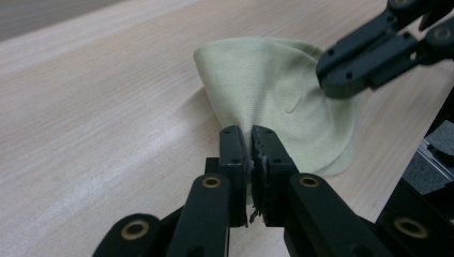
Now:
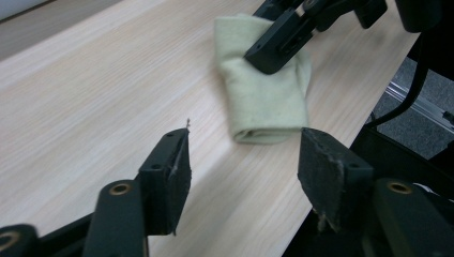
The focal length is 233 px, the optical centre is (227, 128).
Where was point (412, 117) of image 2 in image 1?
hidden
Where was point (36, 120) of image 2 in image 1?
[50, 119]
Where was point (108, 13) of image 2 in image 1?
[144, 0]
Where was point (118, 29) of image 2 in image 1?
[154, 21]
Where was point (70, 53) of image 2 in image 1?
[96, 41]
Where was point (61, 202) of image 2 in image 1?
[73, 230]
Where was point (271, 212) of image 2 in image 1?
out of view
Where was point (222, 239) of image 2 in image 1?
out of view
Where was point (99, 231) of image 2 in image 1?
on the gripper
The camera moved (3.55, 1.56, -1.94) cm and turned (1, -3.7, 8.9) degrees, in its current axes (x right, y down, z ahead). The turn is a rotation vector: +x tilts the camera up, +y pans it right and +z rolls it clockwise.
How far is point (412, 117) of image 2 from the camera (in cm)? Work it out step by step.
Match in image 1: hidden, so can't triangulate
Depth ~ 115.5 cm
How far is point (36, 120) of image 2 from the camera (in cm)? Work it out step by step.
Match in image 1: (50, 119)
Lens distortion: small
Corrected for the turn = (50, 119) rotated by (-1, 3.7, -8.9) degrees = (74, 149)
Disparity in x = 74 - 36 = 38 px
Pixels from centre = 74 - 227 = -153 px
Depth = (focal length * move right - pixels from centre * move ahead) / disparity = (233 * 3.55 - (-153) * (-1.94)) / 38 = (827.15 - 296.82) / 38 = 530.33 / 38 = 14.0 cm
